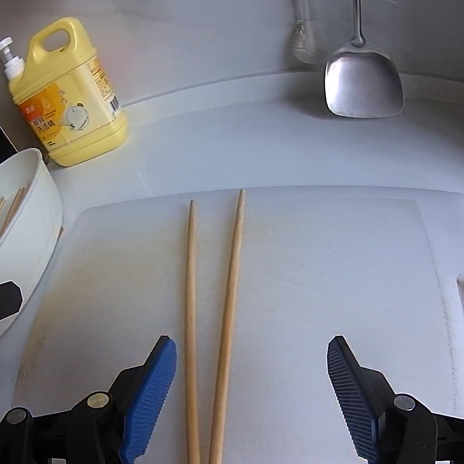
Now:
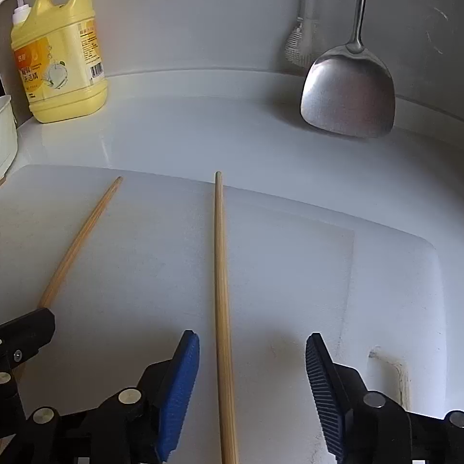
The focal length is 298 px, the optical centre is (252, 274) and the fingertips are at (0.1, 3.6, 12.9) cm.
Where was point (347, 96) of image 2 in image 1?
[362, 85]
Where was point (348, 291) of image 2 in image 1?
[429, 243]
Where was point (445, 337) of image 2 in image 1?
out of view
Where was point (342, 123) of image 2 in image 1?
[363, 108]
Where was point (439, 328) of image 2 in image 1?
out of view
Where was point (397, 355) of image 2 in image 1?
out of view
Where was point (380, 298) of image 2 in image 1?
[449, 243]
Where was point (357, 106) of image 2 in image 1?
[372, 92]
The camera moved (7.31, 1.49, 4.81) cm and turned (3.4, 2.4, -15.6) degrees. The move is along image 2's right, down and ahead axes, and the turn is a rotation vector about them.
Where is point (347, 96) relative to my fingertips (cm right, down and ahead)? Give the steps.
Same point in image 1: (362, 85)
Lens distortion: too large to triangulate
Depth by eye ≈ 23.9 cm
Right of the camera ≈ 9.2 cm
Down from the camera ≈ -17.2 cm
From the fingertips = (right, down, depth) − fingertips = (9.2, -17.2, 23.9) − (0.1, 3.6, 12.9) = (9.1, -20.8, 11.0) cm
Between the fingers? no
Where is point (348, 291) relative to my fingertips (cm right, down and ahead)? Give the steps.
Same point in image 1: (429, 243)
Lens distortion: too large to triangulate
Depth by eye ≈ 15.0 cm
Right of the camera ≈ 5.0 cm
Down from the camera ≈ 0.9 cm
From the fingertips = (right, down, depth) − fingertips = (5.0, 0.9, 15.0) − (0.1, 3.6, 12.9) = (4.9, -2.7, 2.1) cm
Between the fingers? no
